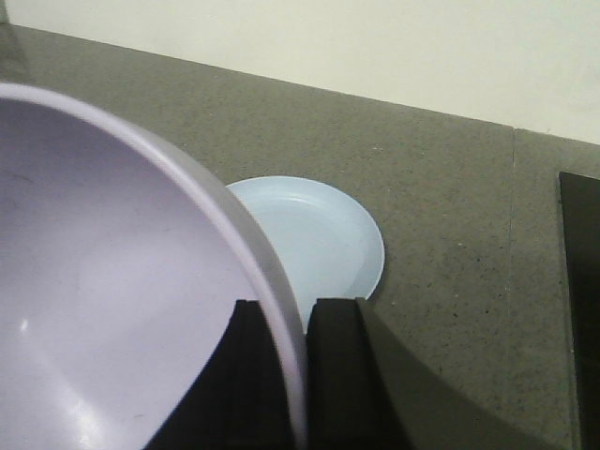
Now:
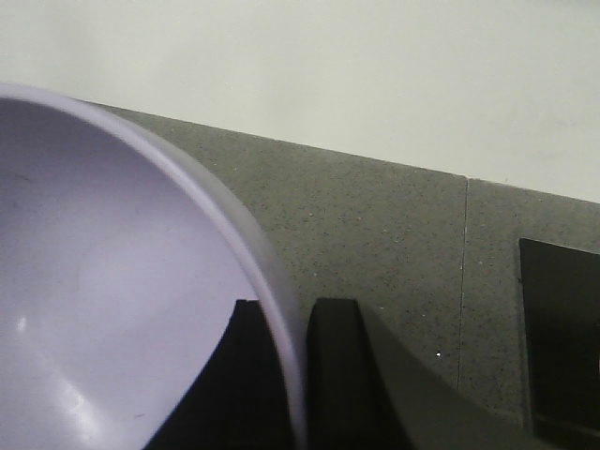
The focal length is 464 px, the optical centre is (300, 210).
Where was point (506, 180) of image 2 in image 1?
[548, 130]
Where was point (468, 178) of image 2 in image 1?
[514, 128]
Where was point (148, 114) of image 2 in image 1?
[233, 71]
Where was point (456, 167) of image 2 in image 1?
[504, 118]
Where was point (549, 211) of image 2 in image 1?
[586, 155]
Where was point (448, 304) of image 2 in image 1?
[499, 214]
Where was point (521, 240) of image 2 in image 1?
[561, 173]
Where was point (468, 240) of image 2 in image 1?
[515, 172]
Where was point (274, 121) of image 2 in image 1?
[344, 77]
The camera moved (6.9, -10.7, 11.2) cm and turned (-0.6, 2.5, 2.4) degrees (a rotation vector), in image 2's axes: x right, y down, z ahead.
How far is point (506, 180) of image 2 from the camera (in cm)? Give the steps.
Same point in image 1: (548, 130)
Lens distortion: small
Corrected for the turn = (548, 130) rotated by (0.6, -2.5, -2.4) degrees = (519, 117)
Disparity in y = 117 - 180 = -63 px
Pixels from centre = 117 - 210 = -93 px
Depth = (focal length * move down - pixels from centre * move ahead) / disparity = (464 * (-10.7) - (-93) * 11.2) / (-63) = (-4964.8 - (-1041.6)) / (-63) = -3923.2 / (-63) = 62.3 cm
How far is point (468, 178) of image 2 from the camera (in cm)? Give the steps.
Same point in image 1: (514, 128)
Lens distortion: small
Corrected for the turn = (514, 128) rotated by (0.6, -2.5, -2.4) degrees = (487, 116)
Disparity in y = 116 - 178 = -62 px
Pixels from centre = 116 - 210 = -94 px
Depth = (focal length * move down - pixels from centre * move ahead) / disparity = (464 * (-10.7) - (-94) * 11.2) / (-62) = (-4964.8 - (-1052.8)) / (-62) = -3912 / (-62) = 63.1 cm
